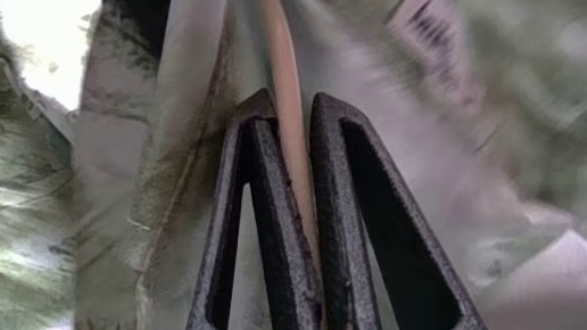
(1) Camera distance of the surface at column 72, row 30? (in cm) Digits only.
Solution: 39
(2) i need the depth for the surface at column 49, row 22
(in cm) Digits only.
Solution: 40
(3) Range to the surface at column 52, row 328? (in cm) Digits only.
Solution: 30
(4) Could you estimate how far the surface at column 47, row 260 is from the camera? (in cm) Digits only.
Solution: 32
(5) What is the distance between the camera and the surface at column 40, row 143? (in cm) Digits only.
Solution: 37
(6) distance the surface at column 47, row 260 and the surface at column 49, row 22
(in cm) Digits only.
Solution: 15
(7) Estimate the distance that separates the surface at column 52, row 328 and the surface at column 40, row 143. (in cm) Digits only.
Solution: 11
